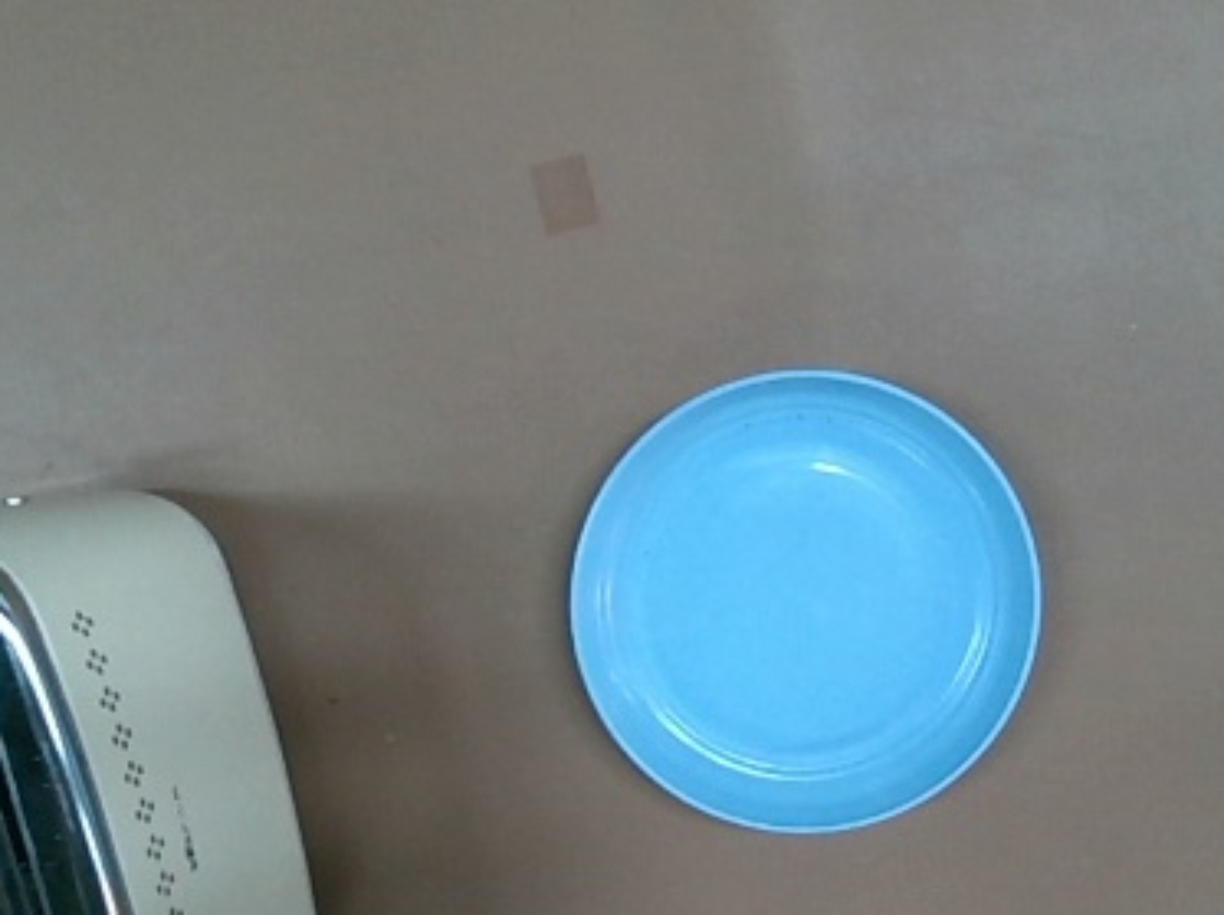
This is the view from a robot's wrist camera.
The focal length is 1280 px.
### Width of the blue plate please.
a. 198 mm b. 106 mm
a

